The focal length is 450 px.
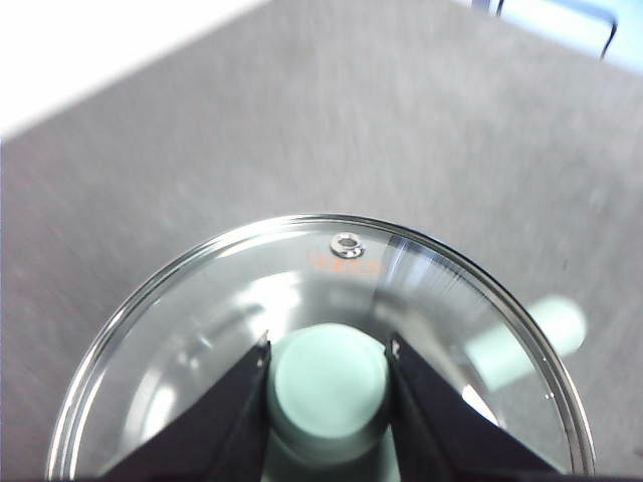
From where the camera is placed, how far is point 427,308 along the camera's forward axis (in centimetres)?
16.9

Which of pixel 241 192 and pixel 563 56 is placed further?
pixel 563 56

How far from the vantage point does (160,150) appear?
0.486 meters

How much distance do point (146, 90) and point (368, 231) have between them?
465mm

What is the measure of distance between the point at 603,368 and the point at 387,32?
20.34 inches

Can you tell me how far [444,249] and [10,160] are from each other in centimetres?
47.9

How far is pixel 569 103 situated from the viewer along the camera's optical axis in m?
0.574

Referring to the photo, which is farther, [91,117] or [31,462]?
[91,117]

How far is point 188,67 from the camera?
0.578 meters

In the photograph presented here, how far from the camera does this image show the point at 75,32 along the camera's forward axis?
19.26 inches

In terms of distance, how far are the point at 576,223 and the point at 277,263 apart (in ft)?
1.269

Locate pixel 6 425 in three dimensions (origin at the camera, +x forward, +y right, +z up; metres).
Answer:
(0.317, -0.225, -0.128)

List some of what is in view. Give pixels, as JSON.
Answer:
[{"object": "glass lid", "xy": [252, 301]}]

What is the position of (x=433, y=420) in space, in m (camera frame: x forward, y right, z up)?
(0.080, 0.018, -0.031)

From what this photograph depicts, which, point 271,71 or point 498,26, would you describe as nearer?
point 271,71

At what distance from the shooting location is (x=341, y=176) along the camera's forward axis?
48.0 centimetres

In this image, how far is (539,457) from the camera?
0.070m

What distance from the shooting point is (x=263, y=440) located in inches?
4.23
